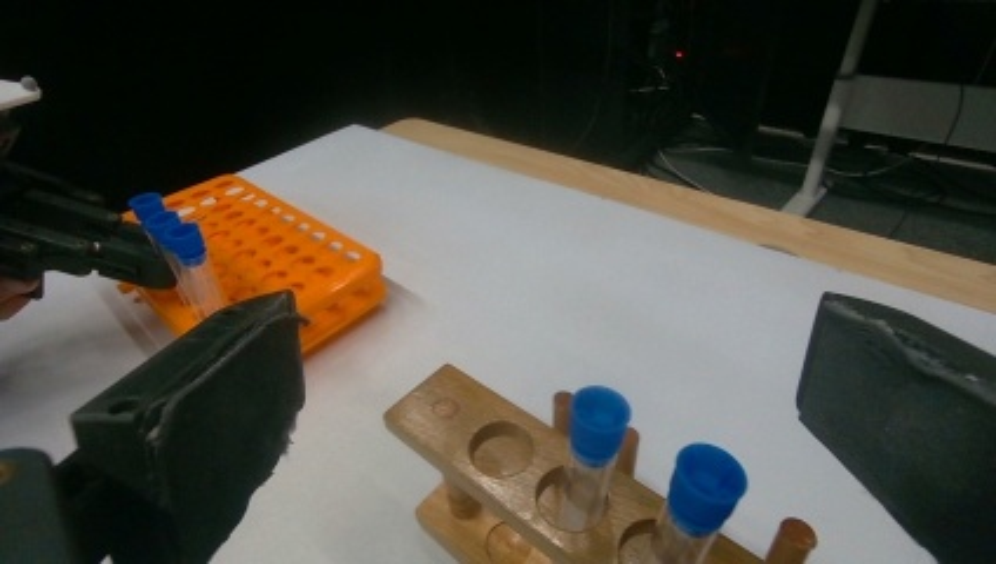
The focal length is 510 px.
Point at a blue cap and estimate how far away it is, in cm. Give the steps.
Location: (710, 475)
Edge pixels: (679, 524), (724, 452)
Apparent span = sqrt((724 - 679)**2 + (524 - 452)**2) = 85 px
Physical span ~ 2.1 cm
Distance = focal length * physical span / apparent span = 510 * 2.1 / 85 = 12.6 cm
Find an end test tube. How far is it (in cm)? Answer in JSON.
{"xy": [600, 407], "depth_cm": 14.2}
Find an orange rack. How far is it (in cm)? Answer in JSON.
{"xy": [276, 250], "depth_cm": 36.9}
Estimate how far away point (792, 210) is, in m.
1.557
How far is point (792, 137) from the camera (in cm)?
201.6
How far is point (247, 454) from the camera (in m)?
0.070
